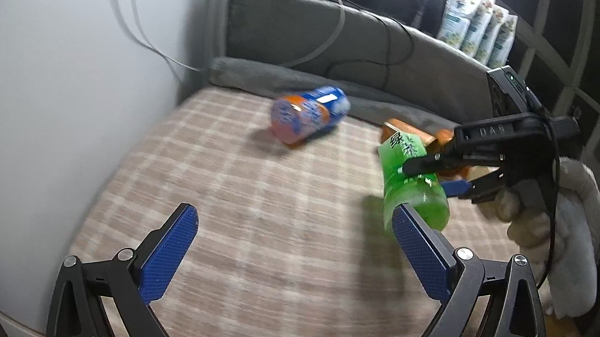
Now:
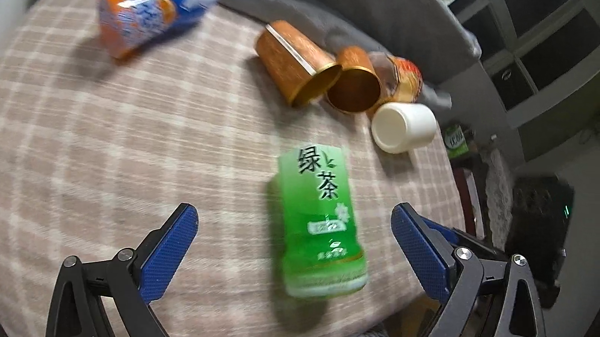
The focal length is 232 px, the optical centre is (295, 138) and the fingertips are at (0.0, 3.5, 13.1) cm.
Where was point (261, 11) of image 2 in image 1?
[375, 116]
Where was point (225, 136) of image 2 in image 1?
[373, 194]
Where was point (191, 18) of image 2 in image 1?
[333, 122]
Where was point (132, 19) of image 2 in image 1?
[306, 116]
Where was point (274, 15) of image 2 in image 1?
[386, 117]
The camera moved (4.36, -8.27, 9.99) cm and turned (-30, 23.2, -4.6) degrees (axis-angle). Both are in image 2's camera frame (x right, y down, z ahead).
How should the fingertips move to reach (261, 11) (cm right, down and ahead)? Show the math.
In image 1: (375, 116)
Lens distortion: too large to triangulate
Depth ≈ 28.6 cm
Right of the camera ≈ -4.8 cm
Down from the camera ≈ -17.6 cm
From the fingertips = (right, down, depth) − fingertips = (-4.8, -17.6, 28.6) − (0.0, 3.5, 13.1) = (-4.8, -21.1, 15.5) cm
Between the fingers? no
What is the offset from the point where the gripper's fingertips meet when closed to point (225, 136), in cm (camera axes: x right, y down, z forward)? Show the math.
In image 1: (373, 194)
Lens distortion: too large to triangulate
Depth ≈ 20.7 cm
Right of the camera ≈ -6.5 cm
Down from the camera ≈ -0.1 cm
From the fingertips = (right, down, depth) − fingertips = (-6.5, -0.1, 20.7) − (0.0, 3.5, 13.1) = (-6.5, -3.6, 7.6) cm
Between the fingers? no
